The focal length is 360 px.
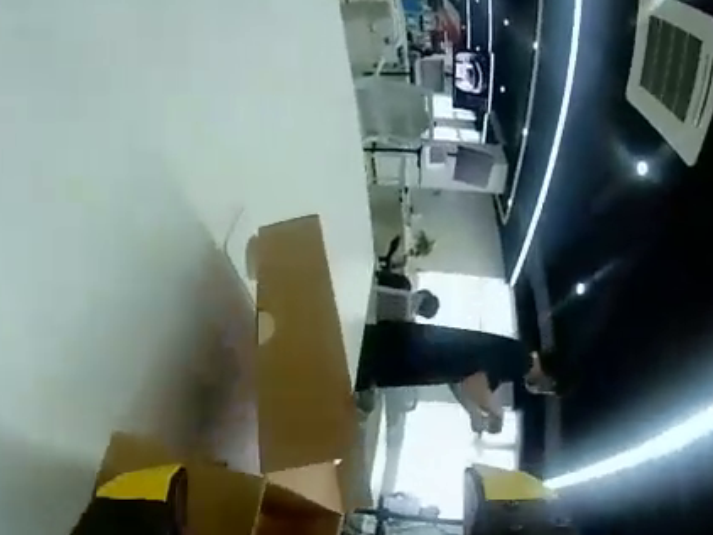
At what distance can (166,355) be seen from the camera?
0.189 m

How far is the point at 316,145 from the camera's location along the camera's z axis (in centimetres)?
48.4

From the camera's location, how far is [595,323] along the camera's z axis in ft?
9.933

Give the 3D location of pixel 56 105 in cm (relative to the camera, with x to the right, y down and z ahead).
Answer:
(-12.4, -7.7, 10.1)

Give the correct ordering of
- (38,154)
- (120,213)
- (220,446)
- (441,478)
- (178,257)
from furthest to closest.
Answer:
(441,478) → (220,446) → (178,257) → (120,213) → (38,154)

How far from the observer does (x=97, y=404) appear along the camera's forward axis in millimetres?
131

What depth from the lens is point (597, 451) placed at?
7.968ft

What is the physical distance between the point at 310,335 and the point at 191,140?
14.8 cm

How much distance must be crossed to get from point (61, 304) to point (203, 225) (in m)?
0.124

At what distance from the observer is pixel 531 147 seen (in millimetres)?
4681

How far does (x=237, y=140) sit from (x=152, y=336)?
171mm

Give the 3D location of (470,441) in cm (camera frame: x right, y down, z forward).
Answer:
(151.6, 215.8, 401.7)

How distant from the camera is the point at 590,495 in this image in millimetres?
2091

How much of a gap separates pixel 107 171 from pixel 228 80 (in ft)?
0.482

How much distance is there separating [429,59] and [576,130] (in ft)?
6.135

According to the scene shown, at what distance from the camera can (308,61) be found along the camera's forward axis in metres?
0.428

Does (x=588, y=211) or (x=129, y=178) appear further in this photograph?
(x=588, y=211)

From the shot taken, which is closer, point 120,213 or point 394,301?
point 120,213

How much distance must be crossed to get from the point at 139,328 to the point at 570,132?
4457 millimetres

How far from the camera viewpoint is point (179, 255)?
0.204m

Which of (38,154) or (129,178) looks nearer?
(38,154)

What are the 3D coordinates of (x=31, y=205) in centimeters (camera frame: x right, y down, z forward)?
(-12.7, -3.1, 9.7)

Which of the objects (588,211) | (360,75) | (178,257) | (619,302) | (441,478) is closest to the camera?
(178,257)
